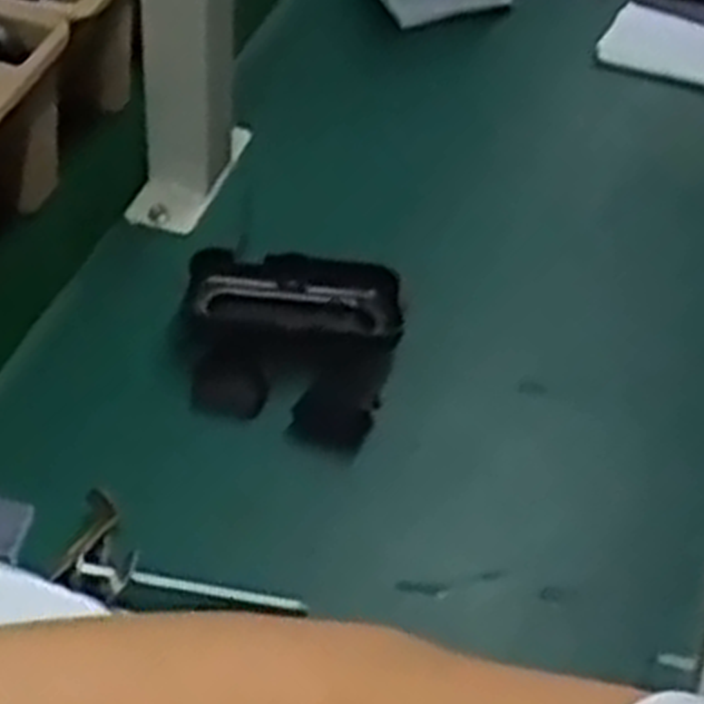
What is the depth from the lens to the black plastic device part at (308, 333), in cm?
67.8
